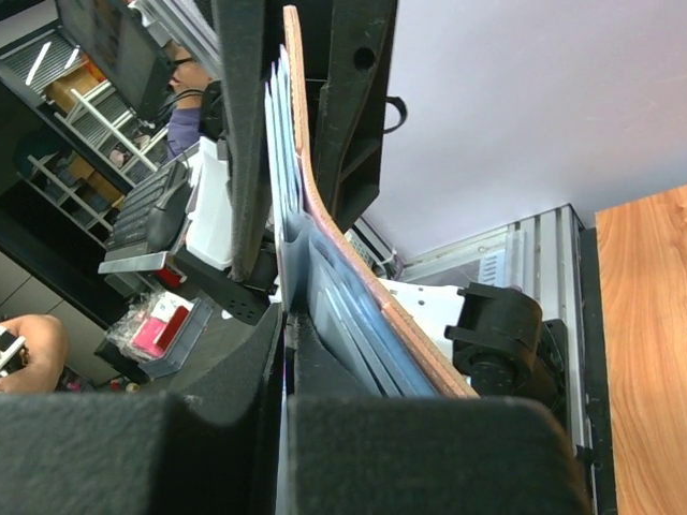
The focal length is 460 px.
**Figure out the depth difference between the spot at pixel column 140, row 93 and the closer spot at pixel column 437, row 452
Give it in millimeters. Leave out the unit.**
641

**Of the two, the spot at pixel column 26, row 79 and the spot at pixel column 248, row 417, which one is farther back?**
spot at pixel column 26, row 79

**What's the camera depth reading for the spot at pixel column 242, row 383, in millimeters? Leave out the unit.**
83

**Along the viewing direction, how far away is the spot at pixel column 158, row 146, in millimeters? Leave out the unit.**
4125

